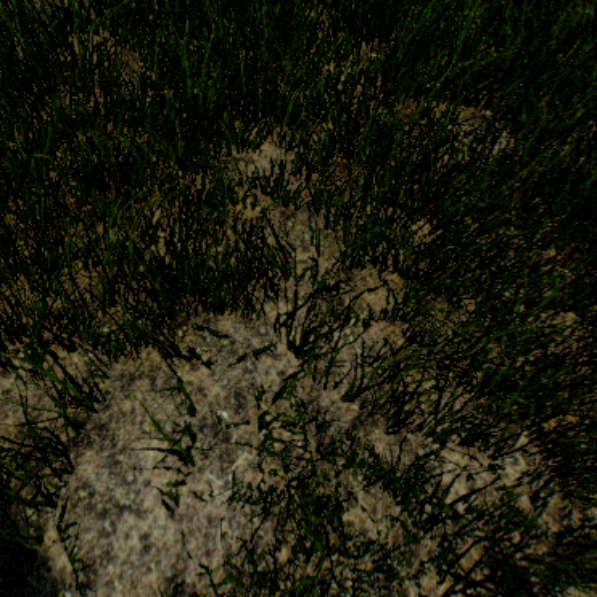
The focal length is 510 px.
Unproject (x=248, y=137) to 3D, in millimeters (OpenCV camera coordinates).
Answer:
(-357, -1114, 3445)

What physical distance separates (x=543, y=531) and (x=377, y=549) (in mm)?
732

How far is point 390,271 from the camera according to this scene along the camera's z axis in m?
3.18

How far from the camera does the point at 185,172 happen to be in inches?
131

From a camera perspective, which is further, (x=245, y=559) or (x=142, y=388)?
(x=142, y=388)

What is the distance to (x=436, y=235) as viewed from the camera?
3199 millimetres

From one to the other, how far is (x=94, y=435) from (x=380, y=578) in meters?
1.43

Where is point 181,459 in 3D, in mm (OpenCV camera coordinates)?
(-516, 680, 2218)

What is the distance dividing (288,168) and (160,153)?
0.92 metres

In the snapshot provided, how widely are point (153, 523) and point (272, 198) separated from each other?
1.96m

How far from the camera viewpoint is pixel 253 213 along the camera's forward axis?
3.25 metres

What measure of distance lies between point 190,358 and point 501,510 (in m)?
1.63

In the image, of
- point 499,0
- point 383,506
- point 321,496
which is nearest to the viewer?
point 321,496

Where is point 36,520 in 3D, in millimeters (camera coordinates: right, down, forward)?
(-1189, 993, 2273)

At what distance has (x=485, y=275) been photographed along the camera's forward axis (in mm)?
3255

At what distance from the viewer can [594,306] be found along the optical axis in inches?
128

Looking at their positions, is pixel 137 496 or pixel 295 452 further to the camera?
pixel 295 452

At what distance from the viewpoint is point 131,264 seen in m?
2.52

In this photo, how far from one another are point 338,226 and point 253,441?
4.72ft

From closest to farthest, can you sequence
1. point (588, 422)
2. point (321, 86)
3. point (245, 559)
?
point (245, 559), point (588, 422), point (321, 86)

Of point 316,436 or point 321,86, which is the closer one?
point 316,436

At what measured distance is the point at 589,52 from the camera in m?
4.03

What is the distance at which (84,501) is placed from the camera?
2341 mm
